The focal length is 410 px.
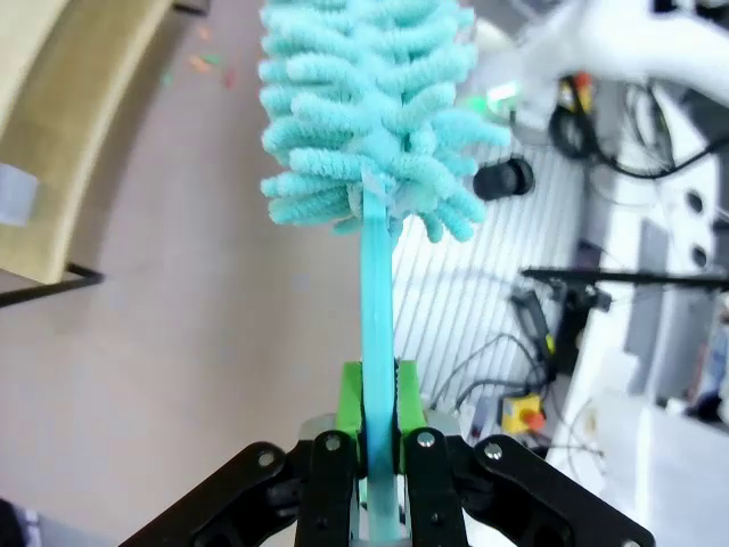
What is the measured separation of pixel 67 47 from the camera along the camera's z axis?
29.3 cm

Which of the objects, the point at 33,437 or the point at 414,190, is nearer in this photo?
the point at 414,190

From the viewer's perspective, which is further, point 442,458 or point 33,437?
point 33,437

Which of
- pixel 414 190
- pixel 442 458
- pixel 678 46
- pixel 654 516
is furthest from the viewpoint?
pixel 654 516

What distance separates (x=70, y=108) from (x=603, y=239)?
1.003 metres

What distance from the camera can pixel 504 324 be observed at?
33.51 inches

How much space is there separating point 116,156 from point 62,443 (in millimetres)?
413

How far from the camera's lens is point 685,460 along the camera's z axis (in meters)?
0.483

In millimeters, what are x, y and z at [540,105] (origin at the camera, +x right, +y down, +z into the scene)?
(375, -373, 778)

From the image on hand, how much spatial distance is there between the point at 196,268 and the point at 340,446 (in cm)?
46.5

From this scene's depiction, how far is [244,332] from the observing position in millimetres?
536

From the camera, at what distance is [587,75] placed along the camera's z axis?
796 mm

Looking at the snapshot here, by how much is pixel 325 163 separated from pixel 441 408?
0.772 m

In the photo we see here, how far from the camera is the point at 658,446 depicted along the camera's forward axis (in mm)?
543

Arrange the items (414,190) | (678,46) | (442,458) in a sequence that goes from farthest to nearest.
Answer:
(678,46) → (414,190) → (442,458)

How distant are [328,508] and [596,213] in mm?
1001

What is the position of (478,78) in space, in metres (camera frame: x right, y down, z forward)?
(0.240, -0.425, 0.780)

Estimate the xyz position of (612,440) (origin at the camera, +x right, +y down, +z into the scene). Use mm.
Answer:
(480, 313, 662)

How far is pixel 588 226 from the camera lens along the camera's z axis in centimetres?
89.8

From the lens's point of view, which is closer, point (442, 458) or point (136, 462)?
point (442, 458)

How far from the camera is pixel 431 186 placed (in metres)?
0.116

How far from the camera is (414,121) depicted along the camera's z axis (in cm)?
11.4

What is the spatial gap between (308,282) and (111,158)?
0.323 metres
